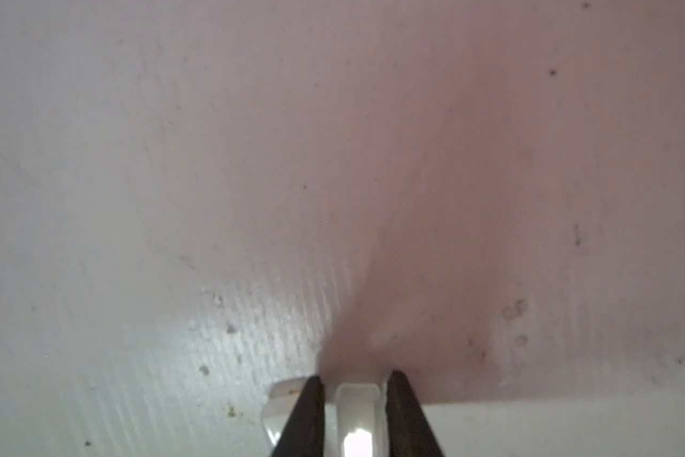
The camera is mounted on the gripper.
What offset, measured in the gripper's frame, separates the fingertips from the loose protective cap at x=359, y=424?
=> left: 1 mm, down: 7 mm, back: 3 mm
